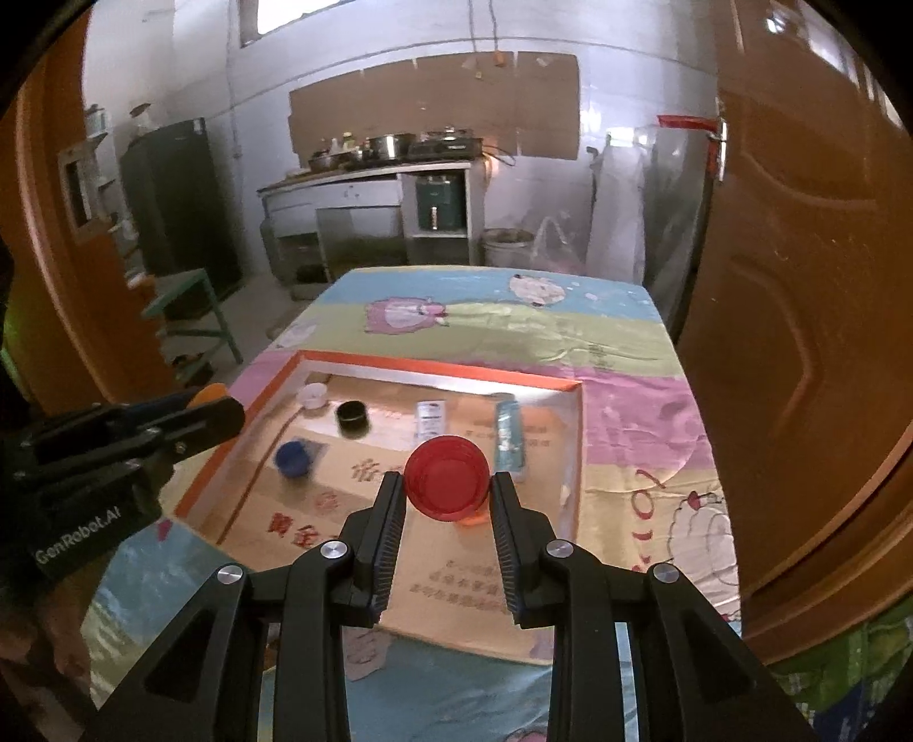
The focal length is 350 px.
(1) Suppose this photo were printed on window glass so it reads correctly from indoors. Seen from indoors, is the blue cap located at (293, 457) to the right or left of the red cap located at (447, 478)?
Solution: Left.
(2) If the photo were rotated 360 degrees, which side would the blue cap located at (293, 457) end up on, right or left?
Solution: Left.
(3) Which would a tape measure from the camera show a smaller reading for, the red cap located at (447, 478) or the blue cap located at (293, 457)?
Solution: The red cap.
